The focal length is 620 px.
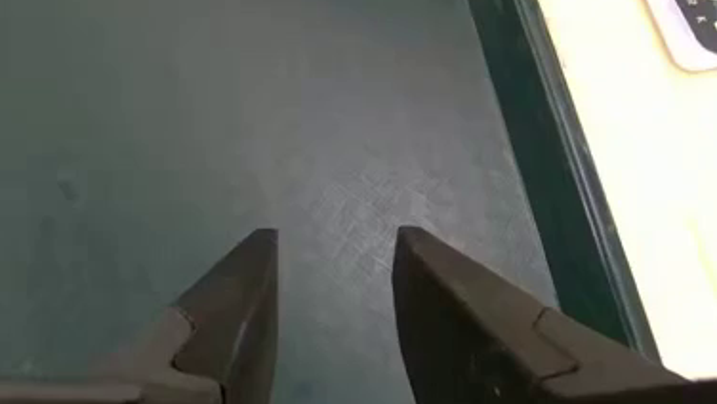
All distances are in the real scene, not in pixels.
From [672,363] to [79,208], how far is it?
0.791 ft

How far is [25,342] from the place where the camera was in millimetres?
222

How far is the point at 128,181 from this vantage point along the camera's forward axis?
0.791 feet

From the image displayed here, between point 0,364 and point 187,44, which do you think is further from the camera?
point 187,44

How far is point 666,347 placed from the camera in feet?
0.868

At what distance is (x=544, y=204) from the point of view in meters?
0.267

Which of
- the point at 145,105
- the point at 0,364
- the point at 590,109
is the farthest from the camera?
the point at 590,109

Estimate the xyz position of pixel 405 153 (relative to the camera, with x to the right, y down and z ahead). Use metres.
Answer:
(0.019, -0.021, 0.263)

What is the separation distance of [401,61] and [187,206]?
112 millimetres

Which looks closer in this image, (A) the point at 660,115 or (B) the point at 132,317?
(B) the point at 132,317

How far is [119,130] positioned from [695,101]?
0.832 feet

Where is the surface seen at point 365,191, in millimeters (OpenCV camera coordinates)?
(2, -5, 257)

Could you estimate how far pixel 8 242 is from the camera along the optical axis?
0.748ft

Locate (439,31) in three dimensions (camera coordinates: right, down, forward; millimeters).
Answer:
(36, -77, 279)

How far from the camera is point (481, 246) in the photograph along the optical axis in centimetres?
26.0

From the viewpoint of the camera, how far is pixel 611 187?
277mm

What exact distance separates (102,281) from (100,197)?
0.109 feet

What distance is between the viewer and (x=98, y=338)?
22.6 centimetres

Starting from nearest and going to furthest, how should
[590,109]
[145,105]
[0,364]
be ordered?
[0,364]
[145,105]
[590,109]

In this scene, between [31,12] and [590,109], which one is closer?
[31,12]

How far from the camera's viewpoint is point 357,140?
0.261 m

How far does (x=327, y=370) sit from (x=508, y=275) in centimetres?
8.1

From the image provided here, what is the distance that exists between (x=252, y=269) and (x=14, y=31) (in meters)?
0.226
